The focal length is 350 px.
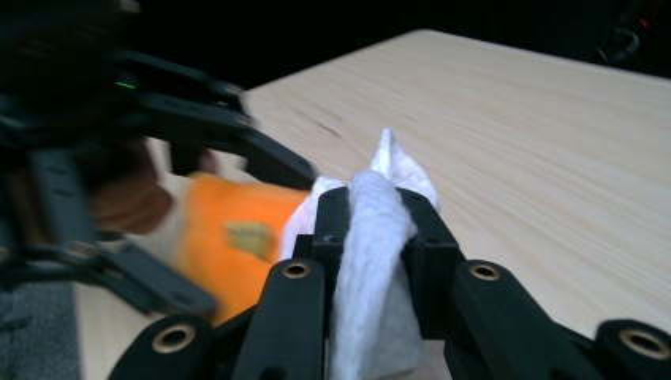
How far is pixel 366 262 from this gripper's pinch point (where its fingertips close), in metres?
0.041

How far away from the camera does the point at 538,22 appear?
134.8 centimetres

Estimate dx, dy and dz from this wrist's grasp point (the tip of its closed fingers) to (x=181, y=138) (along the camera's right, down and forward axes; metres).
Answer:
(-0.077, -0.029, 0.041)

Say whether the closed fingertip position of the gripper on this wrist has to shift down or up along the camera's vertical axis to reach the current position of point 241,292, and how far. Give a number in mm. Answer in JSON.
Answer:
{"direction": "down", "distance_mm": 23}

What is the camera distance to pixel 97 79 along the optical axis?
14.7 cm

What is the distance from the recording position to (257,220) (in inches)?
4.83

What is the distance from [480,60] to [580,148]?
0.231 meters

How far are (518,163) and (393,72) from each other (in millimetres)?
251

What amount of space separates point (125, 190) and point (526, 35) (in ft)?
5.344

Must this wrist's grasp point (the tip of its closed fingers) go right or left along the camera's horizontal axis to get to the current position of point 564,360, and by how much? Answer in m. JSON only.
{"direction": "right", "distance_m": 0.022}

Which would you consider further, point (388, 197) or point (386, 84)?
point (386, 84)

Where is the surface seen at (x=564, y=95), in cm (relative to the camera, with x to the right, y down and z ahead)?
(25.8, -10.6, 38.5)

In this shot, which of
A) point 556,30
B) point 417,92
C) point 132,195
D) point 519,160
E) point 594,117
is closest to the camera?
point 132,195

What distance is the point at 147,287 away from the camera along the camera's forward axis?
10.8 centimetres

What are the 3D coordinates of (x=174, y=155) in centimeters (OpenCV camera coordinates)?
(-8.2, -1.7, 17.5)

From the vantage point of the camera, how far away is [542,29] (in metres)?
1.357

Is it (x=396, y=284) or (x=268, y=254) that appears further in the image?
(x=268, y=254)

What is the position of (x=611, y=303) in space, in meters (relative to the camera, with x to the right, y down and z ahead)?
(0.159, 0.065, 0.196)

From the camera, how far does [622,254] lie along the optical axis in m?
0.220

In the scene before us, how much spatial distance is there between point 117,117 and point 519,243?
248 millimetres

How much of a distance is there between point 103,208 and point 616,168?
36.5 centimetres

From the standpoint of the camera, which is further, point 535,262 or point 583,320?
point 535,262

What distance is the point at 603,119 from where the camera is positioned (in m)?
0.340

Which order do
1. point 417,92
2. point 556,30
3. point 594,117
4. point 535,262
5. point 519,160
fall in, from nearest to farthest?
point 535,262 < point 519,160 < point 594,117 < point 417,92 < point 556,30

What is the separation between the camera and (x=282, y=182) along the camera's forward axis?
16.4 cm

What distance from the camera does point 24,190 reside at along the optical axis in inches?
4.81

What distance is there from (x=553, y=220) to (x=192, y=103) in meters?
0.249
